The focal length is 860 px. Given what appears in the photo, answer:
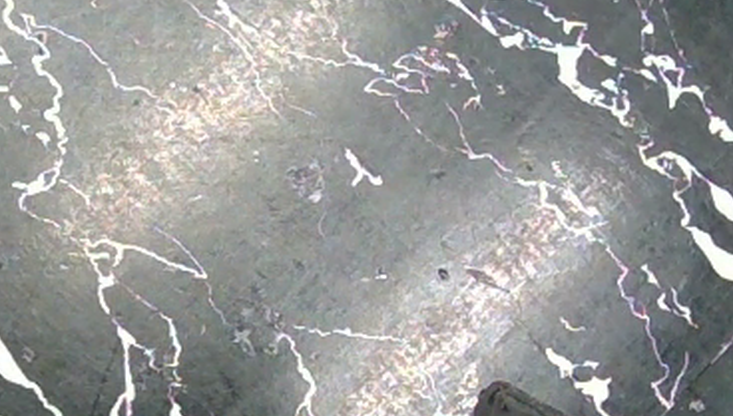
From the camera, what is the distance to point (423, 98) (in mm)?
302

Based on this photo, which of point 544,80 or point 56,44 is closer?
point 56,44

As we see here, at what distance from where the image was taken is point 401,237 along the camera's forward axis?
294 mm

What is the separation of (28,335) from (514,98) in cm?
18.1

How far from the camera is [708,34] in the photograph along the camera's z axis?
327 mm

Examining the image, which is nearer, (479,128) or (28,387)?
(28,387)

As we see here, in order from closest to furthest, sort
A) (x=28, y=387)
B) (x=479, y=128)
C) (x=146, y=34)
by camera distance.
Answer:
(x=28, y=387)
(x=146, y=34)
(x=479, y=128)

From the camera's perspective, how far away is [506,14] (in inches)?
12.28

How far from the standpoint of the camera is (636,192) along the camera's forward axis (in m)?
0.314

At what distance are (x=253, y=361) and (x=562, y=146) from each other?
0.128 m

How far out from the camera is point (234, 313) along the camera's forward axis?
27.9cm

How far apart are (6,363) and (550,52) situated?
210mm

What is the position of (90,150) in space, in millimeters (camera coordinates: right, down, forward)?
(-91, -19, 275)

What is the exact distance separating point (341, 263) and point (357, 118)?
4.9cm

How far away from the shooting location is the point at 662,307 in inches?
12.23

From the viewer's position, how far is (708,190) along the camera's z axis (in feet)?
1.048

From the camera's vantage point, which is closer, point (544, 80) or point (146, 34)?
point (146, 34)

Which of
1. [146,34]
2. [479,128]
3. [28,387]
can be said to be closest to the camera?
[28,387]

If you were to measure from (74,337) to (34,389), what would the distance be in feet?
0.069

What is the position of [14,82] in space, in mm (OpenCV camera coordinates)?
(-115, -42, 273)

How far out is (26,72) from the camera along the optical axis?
0.899ft

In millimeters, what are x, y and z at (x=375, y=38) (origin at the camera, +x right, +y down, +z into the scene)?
(2, -56, 301)

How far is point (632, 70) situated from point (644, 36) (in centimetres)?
1.3
